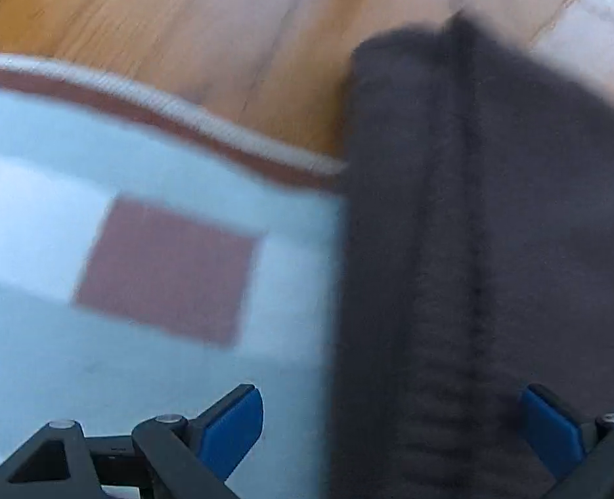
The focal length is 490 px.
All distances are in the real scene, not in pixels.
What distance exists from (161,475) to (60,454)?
0.096 ft

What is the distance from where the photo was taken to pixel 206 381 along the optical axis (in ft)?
0.542

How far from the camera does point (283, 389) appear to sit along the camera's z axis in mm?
172

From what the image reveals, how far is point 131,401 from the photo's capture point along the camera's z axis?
15.4 centimetres

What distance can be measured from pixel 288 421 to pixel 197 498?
98 millimetres

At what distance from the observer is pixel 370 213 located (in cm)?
18.9

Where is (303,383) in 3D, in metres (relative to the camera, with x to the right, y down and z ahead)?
(-0.002, 0.049, 0.175)

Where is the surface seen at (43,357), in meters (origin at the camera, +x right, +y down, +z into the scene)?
(-0.094, 0.034, 0.152)

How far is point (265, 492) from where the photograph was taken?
0.150 metres

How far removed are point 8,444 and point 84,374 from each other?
0.126ft

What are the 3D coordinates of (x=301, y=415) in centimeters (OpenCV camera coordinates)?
(-0.3, 5.9, 16.9)

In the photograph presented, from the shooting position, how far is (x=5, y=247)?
0.166 metres

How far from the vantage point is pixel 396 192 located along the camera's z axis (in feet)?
0.623

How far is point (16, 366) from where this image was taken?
5.78 inches

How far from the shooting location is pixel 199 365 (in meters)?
0.167
